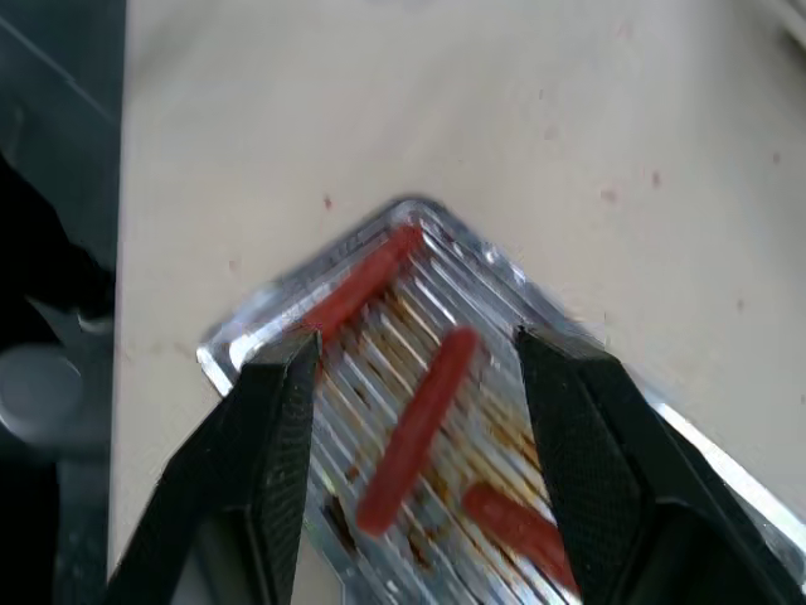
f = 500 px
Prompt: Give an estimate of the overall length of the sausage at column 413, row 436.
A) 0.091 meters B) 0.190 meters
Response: A

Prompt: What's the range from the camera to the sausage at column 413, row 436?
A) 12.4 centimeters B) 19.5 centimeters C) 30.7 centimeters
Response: B

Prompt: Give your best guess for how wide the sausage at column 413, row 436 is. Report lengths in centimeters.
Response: 1.6 centimeters

